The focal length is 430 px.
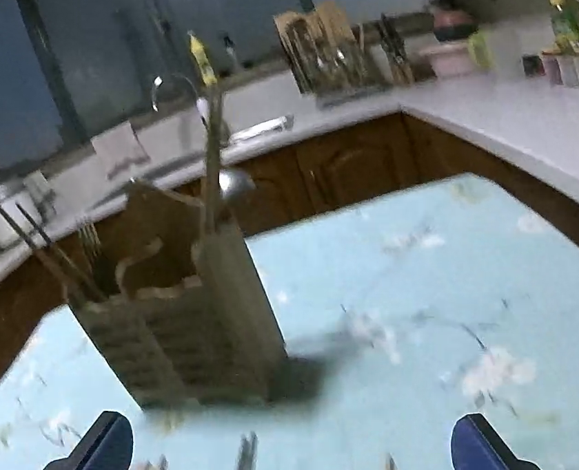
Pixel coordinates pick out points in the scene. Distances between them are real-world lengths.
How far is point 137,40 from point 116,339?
6.384 ft

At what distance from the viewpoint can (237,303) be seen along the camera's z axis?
0.299 meters

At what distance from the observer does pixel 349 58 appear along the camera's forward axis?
59.93 inches

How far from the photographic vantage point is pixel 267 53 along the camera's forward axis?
183.9cm

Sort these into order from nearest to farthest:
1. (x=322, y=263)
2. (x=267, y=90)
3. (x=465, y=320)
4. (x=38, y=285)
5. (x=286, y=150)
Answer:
(x=465, y=320), (x=322, y=263), (x=286, y=150), (x=38, y=285), (x=267, y=90)

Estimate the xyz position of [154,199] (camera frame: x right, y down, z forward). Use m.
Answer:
(-0.109, -0.031, 0.334)

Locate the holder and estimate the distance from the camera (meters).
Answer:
[187,321], 0.294 meters

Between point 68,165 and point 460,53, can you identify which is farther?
point 68,165

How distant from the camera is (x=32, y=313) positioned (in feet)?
4.407

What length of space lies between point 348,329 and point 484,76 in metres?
1.274

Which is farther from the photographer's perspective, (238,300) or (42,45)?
(42,45)

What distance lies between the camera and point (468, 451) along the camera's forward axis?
90 mm

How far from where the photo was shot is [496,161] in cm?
60.4

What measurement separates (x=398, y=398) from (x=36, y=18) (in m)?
2.469

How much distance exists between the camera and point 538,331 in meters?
0.275

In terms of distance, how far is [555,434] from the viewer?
192mm

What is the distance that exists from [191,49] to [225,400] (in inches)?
67.51

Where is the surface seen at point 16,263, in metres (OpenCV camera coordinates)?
(-1.008, 0.073, 1.340)
